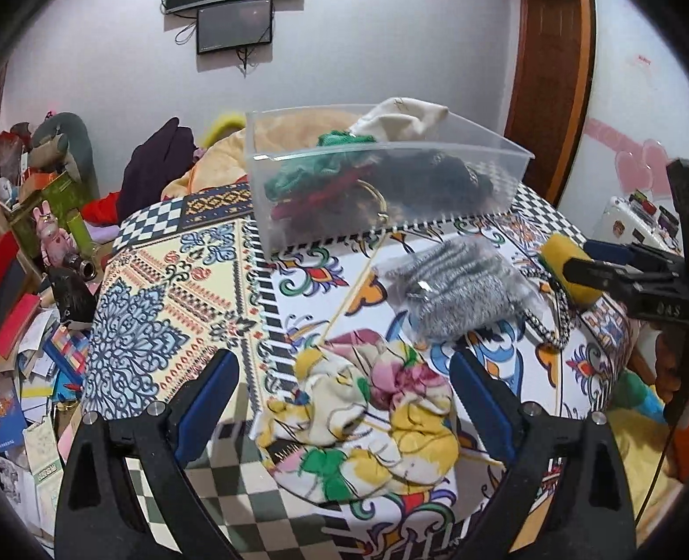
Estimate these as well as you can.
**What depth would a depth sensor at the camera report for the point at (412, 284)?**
~14cm.

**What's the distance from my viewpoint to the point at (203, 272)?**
~18cm.

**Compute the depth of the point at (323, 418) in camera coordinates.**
~10cm.

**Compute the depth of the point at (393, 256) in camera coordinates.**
~19cm.

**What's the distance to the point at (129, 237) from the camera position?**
~21cm.

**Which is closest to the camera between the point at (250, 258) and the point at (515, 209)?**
The point at (250, 258).

